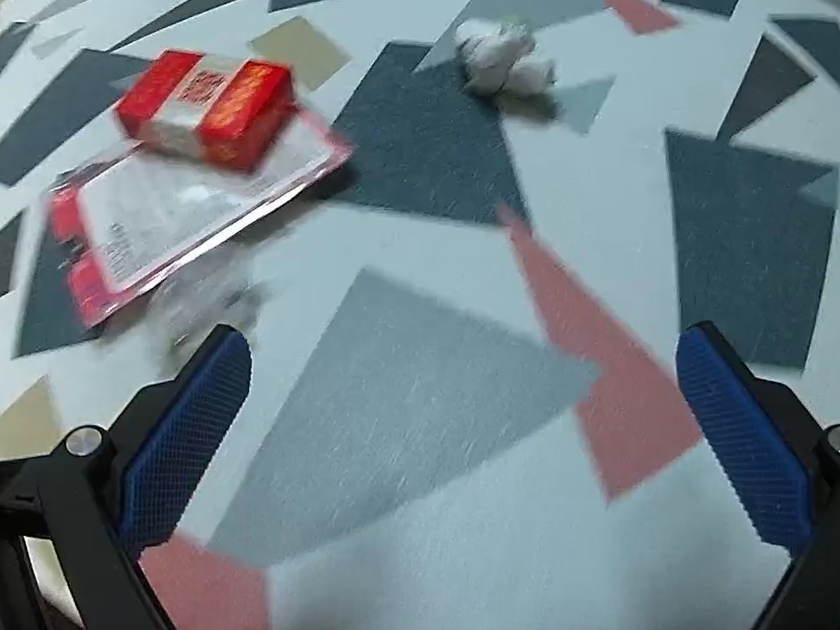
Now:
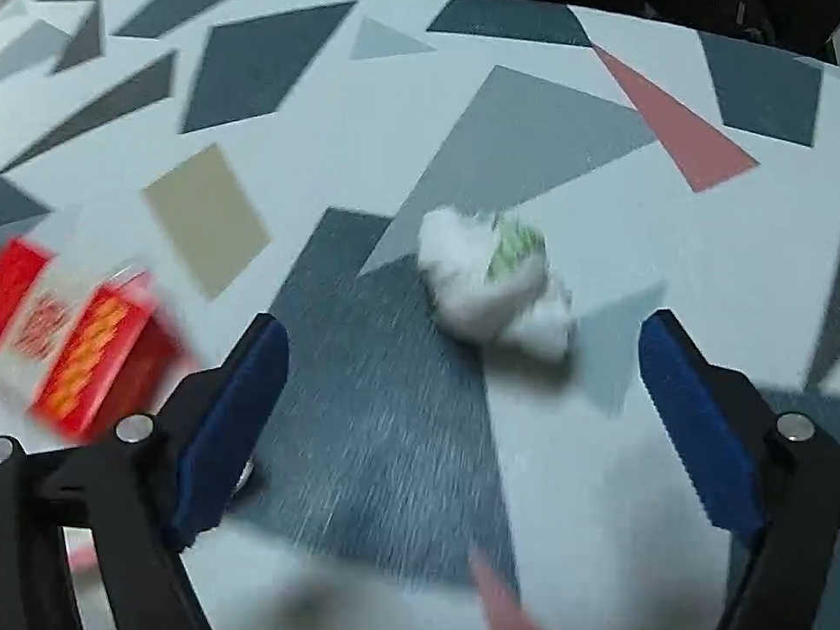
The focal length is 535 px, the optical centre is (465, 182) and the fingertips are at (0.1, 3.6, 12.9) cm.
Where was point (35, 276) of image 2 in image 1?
[194, 63]
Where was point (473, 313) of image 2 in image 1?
[488, 62]
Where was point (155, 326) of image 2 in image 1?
[289, 81]
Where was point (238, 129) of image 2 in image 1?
[315, 7]
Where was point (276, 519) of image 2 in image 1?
[366, 199]
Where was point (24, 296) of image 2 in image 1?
[185, 75]
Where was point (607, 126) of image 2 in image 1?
[576, 2]
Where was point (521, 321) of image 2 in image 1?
[519, 63]
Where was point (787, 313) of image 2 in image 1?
[703, 100]
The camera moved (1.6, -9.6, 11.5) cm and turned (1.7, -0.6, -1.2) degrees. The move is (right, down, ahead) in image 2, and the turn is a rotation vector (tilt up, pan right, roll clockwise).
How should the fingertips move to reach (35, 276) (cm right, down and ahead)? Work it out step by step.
In image 1: (194, 63)
Lens distortion: too large to triangulate
Depth: about 15.1 cm
Right of the camera: about -16.3 cm
Down from the camera: about 3.5 cm
Offset = (right, down, depth) - fingertips = (-16.3, 3.5, 15.1) - (0.1, 3.6, 12.9) = (-16.4, -0.1, 2.2) cm
Between the fingers? no
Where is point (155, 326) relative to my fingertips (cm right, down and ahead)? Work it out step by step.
In image 1: (289, 81)
Lens distortion: too large to triangulate
Depth: about 15.4 cm
Right of the camera: about -10.5 cm
Down from the camera: about 4.9 cm
Offset = (right, down, depth) - fingertips = (-10.5, 4.9, 15.4) - (0.1, 3.6, 12.9) = (-10.6, 1.3, 2.5) cm
Between the fingers? no
